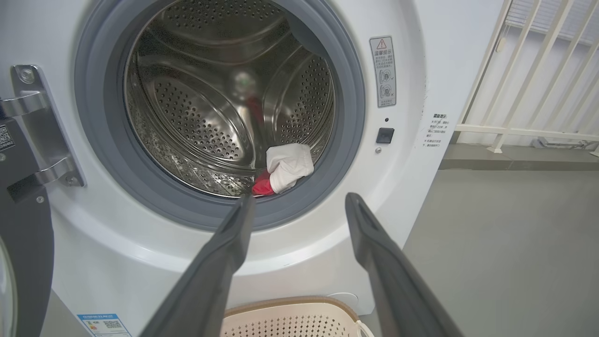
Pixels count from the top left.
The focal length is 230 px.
**What's the range from the camera to the spot at [67, 288]?
[1] 10.1 cm
[2] 34.6 cm
[3] 18.7 cm**
[2] 34.6 cm

**Tell me the distance between the spot at [522, 206] and the spot at [67, 288].
[1] 84.4 cm
[2] 169.4 cm**
[2] 169.4 cm

**Depth of the spot at [551, 149] from the viewer?
[1] 153.0 cm
[2] 88.5 cm
[3] 456.8 cm
[4] 264.3 cm**
[1] 153.0 cm

**So how far away from us is the spot at [65, 56] in this picture?
[1] 38.4 cm
[2] 21.4 cm**
[2] 21.4 cm

**What depth would a depth sensor at the camera report for the spot at [168, 88]?
[1] 23.9 cm
[2] 37.2 cm
[3] 57.9 cm**
[3] 57.9 cm

**Is the spot at [391, 142] less than 20 cm out from the lens?
[1] No
[2] Yes**
[1] No

**What's the range from the camera to the spot at [522, 206]?
[1] 111.4 cm
[2] 1148.7 cm
[3] 242.5 cm
[4] 527.8 cm**
[1] 111.4 cm

